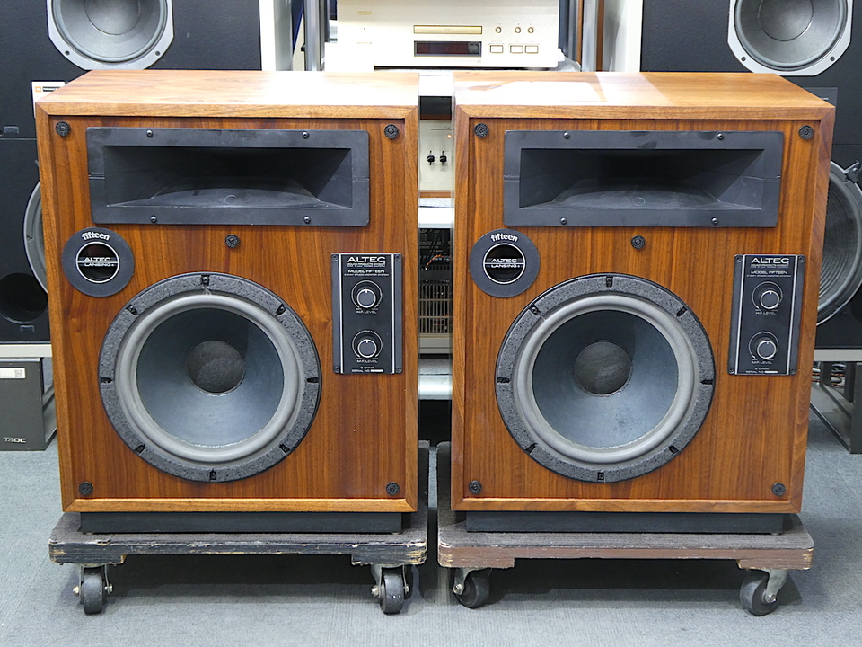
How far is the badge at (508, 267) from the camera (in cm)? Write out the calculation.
Edges: (469, 263), (540, 263)
Actual span ≈ 12.9 cm
Apparent span = 540 − 469 = 71 px
Focal length ≈ 1420 px
Distance from the camera = focal length × actual span / apparent span = 1420 × 12.9 / 71 = 258.0 cm
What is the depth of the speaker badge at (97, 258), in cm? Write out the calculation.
Edges: (61, 261), (134, 261)
Actual span ≈ 13.2 cm
Apparent span = 134 − 61 = 73 px
Distance from the camera = focal length × actual span / apparent span = 1420 × 13.2 / 73 = 256.8 cm
